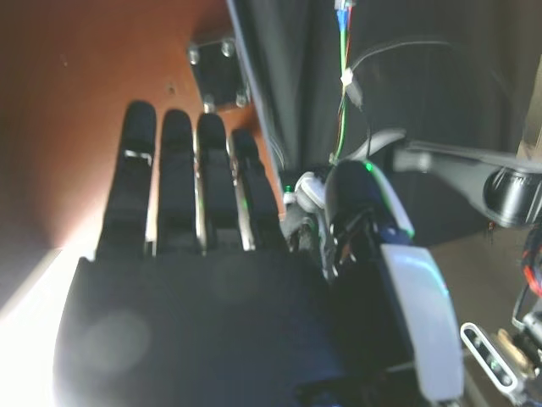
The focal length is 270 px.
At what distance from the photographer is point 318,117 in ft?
2.598

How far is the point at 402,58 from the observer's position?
2.457 feet

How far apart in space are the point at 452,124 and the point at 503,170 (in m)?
0.621

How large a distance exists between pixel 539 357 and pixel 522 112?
42.14 inches

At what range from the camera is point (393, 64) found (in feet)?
2.463

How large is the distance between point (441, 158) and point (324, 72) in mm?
410

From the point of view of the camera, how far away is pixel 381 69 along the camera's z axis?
2.456ft

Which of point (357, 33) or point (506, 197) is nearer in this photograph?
point (506, 197)

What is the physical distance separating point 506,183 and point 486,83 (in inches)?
27.93

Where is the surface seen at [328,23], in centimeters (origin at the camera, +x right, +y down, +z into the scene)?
(14.3, -50.2, 67.5)

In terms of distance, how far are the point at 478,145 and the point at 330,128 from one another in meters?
0.600

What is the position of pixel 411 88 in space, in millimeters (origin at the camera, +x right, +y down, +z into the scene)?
(420, -393, 797)

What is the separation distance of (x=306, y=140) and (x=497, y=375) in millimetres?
689

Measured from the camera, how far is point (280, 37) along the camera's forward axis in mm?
669

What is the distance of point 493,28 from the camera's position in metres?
0.770

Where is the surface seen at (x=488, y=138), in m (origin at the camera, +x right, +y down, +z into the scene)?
(0.797, -0.295, 0.958)

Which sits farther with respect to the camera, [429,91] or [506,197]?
[429,91]

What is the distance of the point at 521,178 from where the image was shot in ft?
1.202

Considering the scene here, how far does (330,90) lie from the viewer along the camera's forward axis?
76.0 cm

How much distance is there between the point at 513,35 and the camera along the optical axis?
2.610 feet
